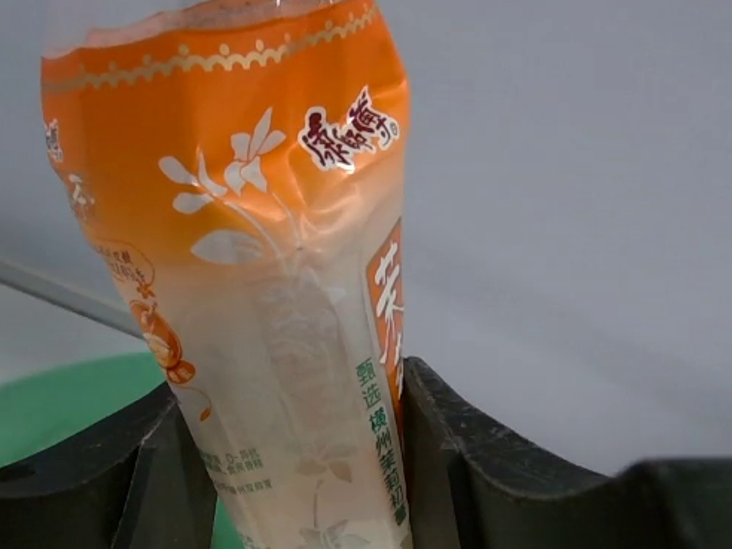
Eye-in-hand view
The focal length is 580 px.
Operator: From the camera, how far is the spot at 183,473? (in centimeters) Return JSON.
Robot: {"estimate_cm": 10.1}
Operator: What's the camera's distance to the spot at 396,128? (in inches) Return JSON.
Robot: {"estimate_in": 3.9}
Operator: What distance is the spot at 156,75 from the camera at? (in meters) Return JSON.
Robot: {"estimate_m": 0.076}
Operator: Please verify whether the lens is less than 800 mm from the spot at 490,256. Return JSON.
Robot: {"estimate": true}
